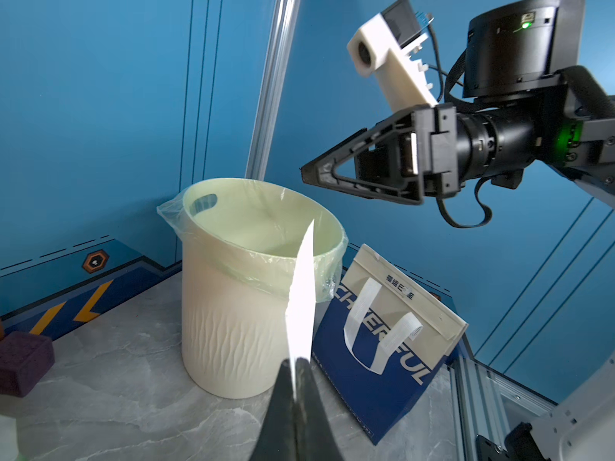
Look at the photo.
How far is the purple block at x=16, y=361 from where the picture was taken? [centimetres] 35.2 centimetres from the camera.
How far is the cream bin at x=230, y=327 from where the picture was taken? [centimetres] 36.9 centimetres from the camera.
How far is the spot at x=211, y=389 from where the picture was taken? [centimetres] 44.3 centimetres from the camera.
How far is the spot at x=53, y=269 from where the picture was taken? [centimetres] 41.6 centimetres from the camera.
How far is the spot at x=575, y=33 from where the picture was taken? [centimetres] 20.4 centimetres from the camera.
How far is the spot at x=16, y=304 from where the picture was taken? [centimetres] 38.5 centimetres from the camera.
